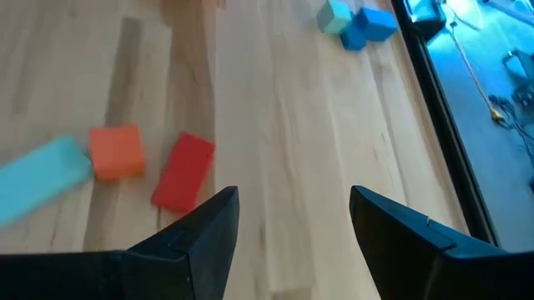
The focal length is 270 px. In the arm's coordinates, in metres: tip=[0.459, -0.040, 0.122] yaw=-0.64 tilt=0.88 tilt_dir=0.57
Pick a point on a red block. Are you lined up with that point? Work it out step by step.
Red block: at (184, 170)
Going straight down, the gripper lands at: (222, 237)
Offset right in the picture: about -0.038 m
Offset up in the picture: about 0.046 m
Picture right, in the arm's axes = (cos(yaw), sin(yaw)) = (cos(-0.64), sin(-0.64)) = (0.802, -0.597)
Picture up, in the arm's axes = (-sin(yaw), cos(yaw)) = (0.597, 0.802)
Move = offset right * picture right + offset up * picture up = -0.038 * (0.802, -0.597) + 0.046 * (0.597, 0.802) = (-0.003, 0.060) m
Target = tip + move = (0.459, -0.040) + (-0.003, 0.060) = (0.456, 0.020) m
Distance to move = sqrt((-0.003)^2 + 0.060^2) = 0.060 m
Lined up (within 0.02 m)? 0.060 >= 0.02, so no
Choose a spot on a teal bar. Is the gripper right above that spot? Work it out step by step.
Teal bar: at (42, 180)
Going straight down, the gripper lands at: (222, 237)
Offset right in the picture: about -0.122 m
Offset up in the picture: about 0.025 m
Picture right, in the arm's axes = (cos(yaw), sin(yaw)) = (cos(-0.64), sin(-0.64)) = (0.802, -0.597)
Picture up, in the arm's axes = (-sin(yaw), cos(yaw)) = (0.597, 0.802)
Move = offset right * picture right + offset up * picture up = -0.122 * (0.802, -0.597) + 0.025 * (0.597, 0.802) = (-0.083, 0.093) m
Target = tip + move = (0.459, -0.040) + (-0.083, 0.093) = (0.376, 0.053) m
Distance to move = sqrt((-0.083)^2 + 0.093^2) = 0.125 m
Lined up (within 0.02 m)? 0.125 >= 0.02, so no
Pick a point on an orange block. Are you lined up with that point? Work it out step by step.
Orange block: at (117, 152)
Going straight down, the gripper lands at: (222, 237)
Offset right in the picture: about -0.083 m
Offset up in the picture: about 0.046 m
Picture right, in the arm's axes = (cos(yaw), sin(yaw)) = (cos(-0.64), sin(-0.64)) = (0.802, -0.597)
Picture up, in the arm's axes = (-sin(yaw), cos(yaw)) = (0.597, 0.802)
Move = offset right * picture right + offset up * picture up = -0.083 * (0.802, -0.597) + 0.046 * (0.597, 0.802) = (-0.039, 0.086) m
Target = tip + move = (0.459, -0.040) + (-0.039, 0.086) = (0.420, 0.046) m
Distance to move = sqrt((-0.039)^2 + 0.086^2) = 0.094 m
Lined up (within 0.02 m)? 0.094 >= 0.02, so no
